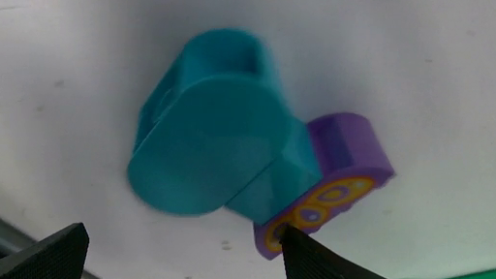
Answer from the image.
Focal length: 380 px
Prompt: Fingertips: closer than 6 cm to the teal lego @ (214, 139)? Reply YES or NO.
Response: YES

